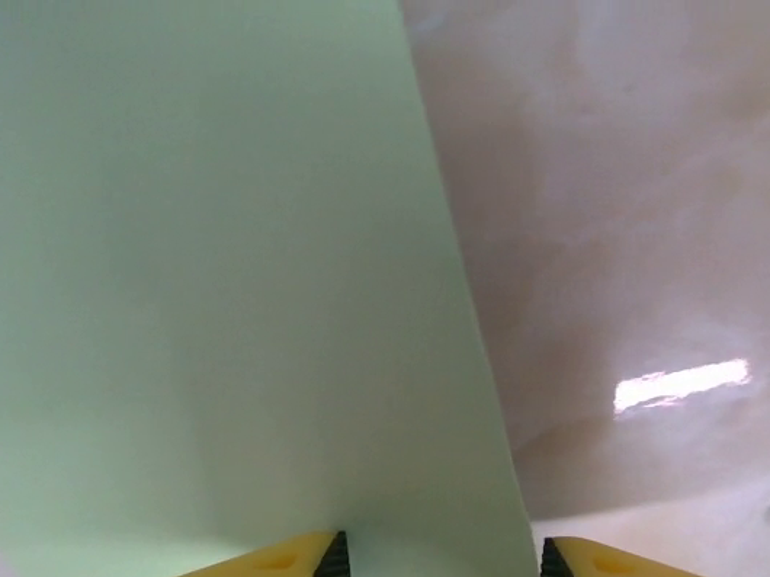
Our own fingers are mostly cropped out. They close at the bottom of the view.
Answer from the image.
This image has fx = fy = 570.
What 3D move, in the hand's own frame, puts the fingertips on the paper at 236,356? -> 3.3 centimeters to the left, 3.2 centimeters up and 1.2 centimeters forward
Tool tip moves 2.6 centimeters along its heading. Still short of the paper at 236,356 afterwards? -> no
